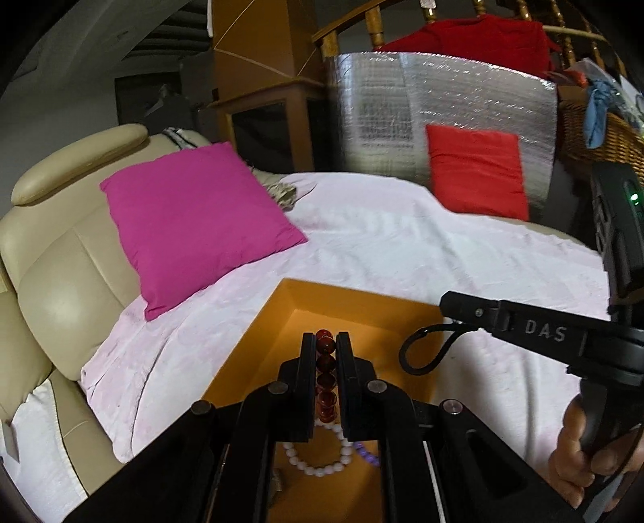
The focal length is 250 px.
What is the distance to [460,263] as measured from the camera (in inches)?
16.45

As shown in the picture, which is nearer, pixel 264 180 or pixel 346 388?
pixel 346 388

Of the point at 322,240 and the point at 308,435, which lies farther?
the point at 322,240

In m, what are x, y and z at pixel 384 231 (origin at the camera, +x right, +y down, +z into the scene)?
(0.152, -0.106, 0.570)

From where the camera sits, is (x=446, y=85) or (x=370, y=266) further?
(x=446, y=85)

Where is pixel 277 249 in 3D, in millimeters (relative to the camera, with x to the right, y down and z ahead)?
(-95, -58, 535)

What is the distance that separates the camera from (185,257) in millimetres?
416

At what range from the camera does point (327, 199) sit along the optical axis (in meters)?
0.65

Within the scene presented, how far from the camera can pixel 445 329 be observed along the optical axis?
16.1cm

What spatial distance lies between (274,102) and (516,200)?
0.97 metres

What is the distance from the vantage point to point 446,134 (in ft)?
2.49

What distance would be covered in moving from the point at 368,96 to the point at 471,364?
1.03 meters

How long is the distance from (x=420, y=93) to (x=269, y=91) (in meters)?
0.60

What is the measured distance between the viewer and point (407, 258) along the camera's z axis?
1.502 feet

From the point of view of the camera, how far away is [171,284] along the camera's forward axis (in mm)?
401

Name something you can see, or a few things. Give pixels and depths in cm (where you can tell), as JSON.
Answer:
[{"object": "magenta cushion", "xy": [193, 217], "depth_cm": 44.0}, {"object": "orange box", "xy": [354, 298], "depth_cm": 28.7}, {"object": "red bead bracelet", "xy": [325, 378]}]

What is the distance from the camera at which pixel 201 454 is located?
0.147 feet

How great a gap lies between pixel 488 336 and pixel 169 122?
468.0 cm
